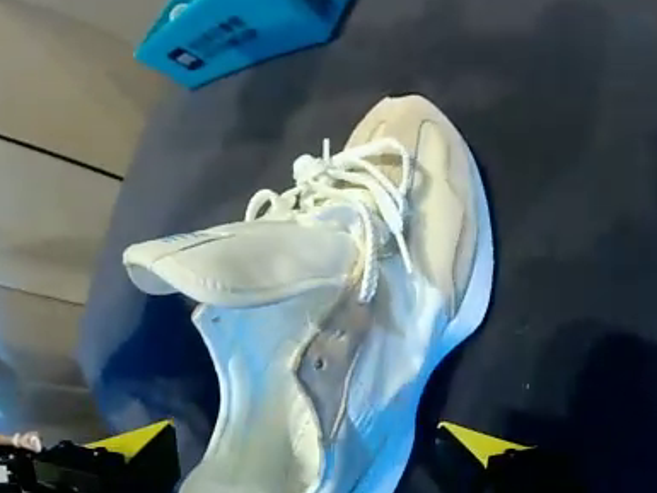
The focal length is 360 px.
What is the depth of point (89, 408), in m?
1.76
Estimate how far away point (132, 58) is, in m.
1.32
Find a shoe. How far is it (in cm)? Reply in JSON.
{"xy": [348, 278], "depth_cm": 13.9}
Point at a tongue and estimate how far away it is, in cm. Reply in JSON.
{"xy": [239, 263], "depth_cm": 11.1}
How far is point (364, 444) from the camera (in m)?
0.16
